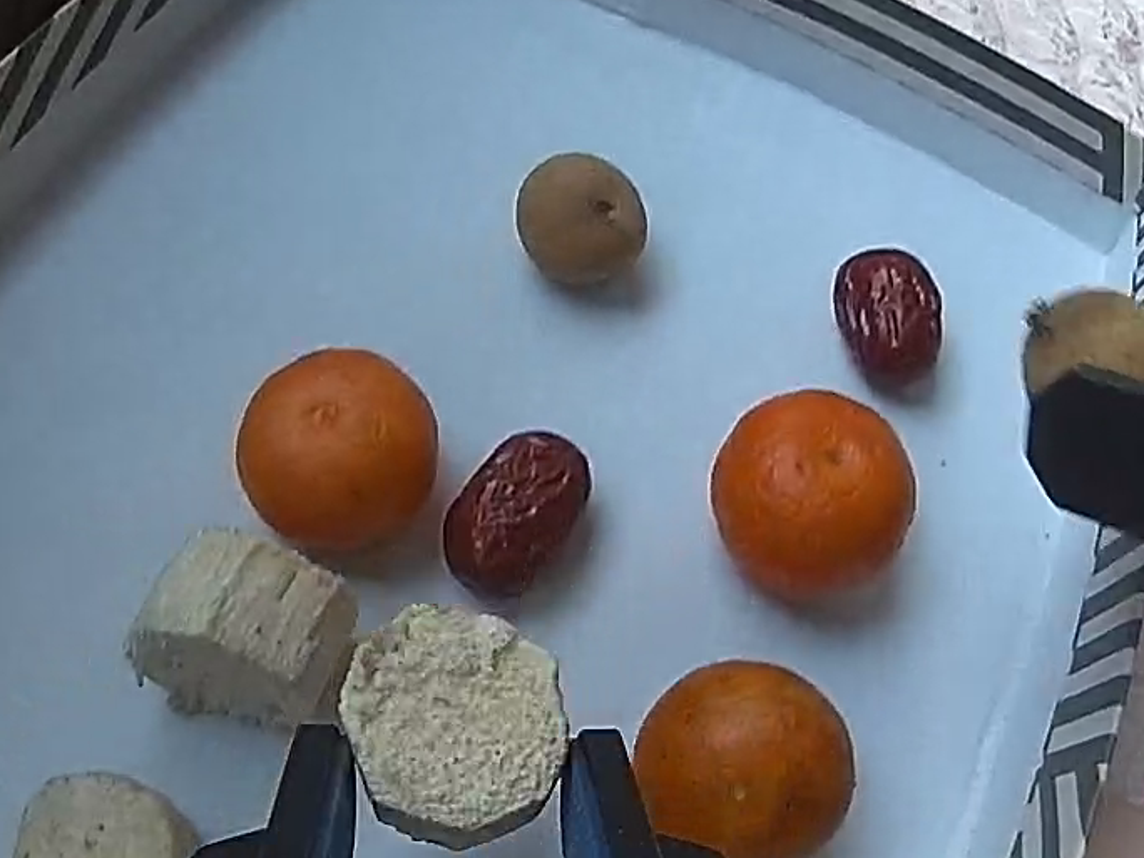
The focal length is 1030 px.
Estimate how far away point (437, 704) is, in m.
0.116
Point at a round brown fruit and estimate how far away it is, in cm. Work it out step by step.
Pixel: (581, 214)
Edges: (550, 157), (609, 277)
Apparent size = √((609 - 550)² + (277 - 157)²) = 134 px
Real size ≈ 2.5 cm
Depth = focal length × real size / apparent size = 1030 × 2.5 / 134 = 19.2 cm
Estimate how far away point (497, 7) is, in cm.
23.1
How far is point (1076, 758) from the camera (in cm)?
13.3
